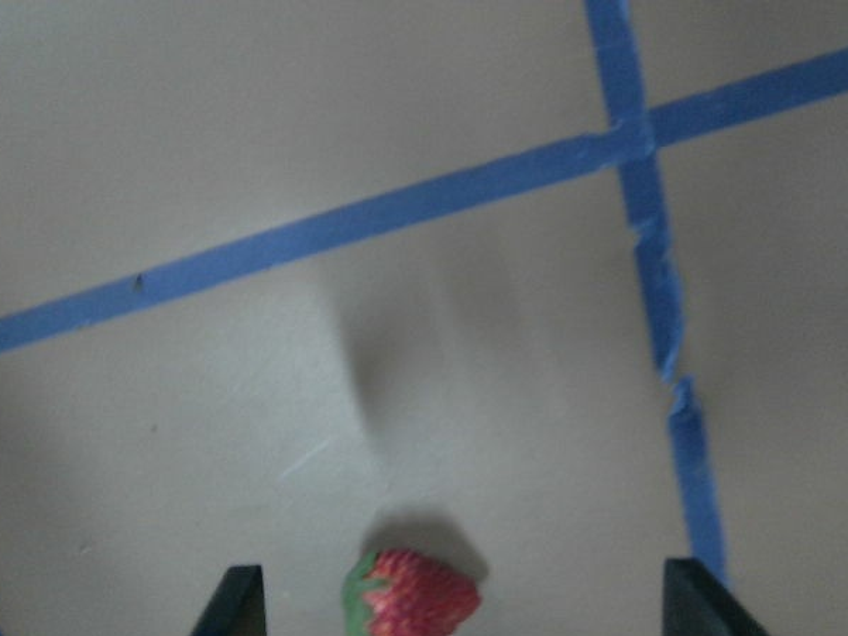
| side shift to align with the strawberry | left by 1.4 centimetres |
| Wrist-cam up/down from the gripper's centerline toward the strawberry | down |
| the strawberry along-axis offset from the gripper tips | 1.9 centimetres |
